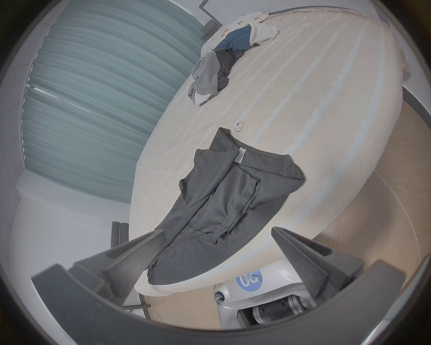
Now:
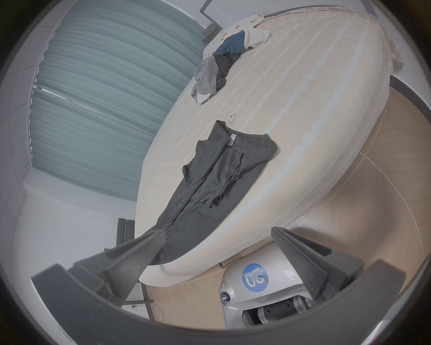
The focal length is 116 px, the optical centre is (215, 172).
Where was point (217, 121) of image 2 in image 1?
[220, 128]
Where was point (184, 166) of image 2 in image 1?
[181, 181]
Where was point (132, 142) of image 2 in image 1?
[125, 143]
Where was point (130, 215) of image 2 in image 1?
[124, 219]
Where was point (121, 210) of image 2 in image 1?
[115, 213]
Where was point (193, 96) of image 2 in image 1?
[190, 96]
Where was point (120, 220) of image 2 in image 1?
[114, 223]
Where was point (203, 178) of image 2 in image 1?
[204, 200]
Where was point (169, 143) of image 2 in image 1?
[164, 147]
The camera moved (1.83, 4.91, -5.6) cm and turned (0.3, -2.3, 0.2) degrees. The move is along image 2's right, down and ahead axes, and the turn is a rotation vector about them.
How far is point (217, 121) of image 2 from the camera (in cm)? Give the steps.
In image 1: (220, 128)
Lens distortion: small
Without the rotation = (220, 128) rotated by (-0.3, 2.3, -0.2) degrees = (225, 129)
Parallax in x = 225 - 217 = 8 px, too small to triangulate
Estimated depth ~ 33.0 cm
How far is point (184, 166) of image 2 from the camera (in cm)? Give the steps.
In image 1: (181, 181)
Lens distortion: small
Without the rotation = (181, 181) rotated by (-0.3, 2.3, -0.2) degrees = (186, 182)
Parallax in y = 182 - 166 = 16 px
Pixels from centre = 182 - 172 = 10 px
Depth = (focal length * move down - pixels from centre * move ahead) / parallax = (116 * 4.91 - 10 * (-5.6)) / 16 = (569.56 - (-56)) / 16 = 625.56 / 16 = 39.1 cm
